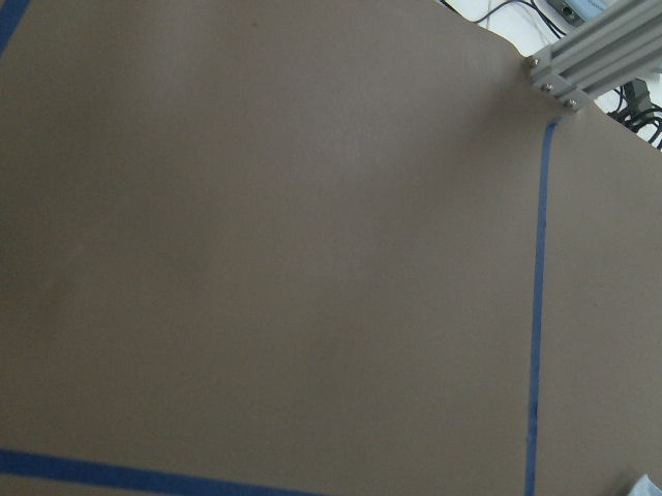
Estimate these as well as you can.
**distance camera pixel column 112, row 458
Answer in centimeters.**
Approximately 22.4 cm

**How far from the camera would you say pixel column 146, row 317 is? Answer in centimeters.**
Approximately 24.5 cm

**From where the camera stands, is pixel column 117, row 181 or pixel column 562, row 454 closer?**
Pixel column 117, row 181

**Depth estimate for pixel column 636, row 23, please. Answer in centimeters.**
Approximately 36.5 cm

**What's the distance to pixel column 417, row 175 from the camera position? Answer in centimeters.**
Approximately 35.4 cm

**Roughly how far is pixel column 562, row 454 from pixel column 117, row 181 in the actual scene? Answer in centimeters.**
Approximately 36.0 cm

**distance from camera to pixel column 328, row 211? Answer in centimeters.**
Approximately 31.1 cm

